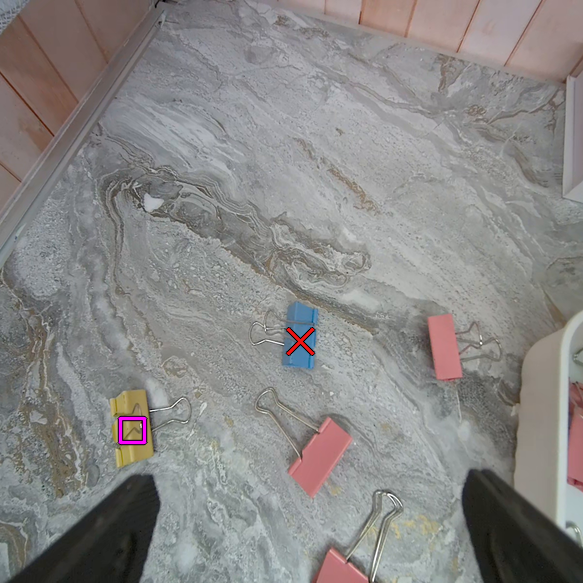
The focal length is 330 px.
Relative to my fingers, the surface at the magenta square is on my left.
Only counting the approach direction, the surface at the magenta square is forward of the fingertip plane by 11.7 centimetres.
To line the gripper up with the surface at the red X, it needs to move 0.8 centimetres left.
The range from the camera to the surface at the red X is 27.6 centimetres.
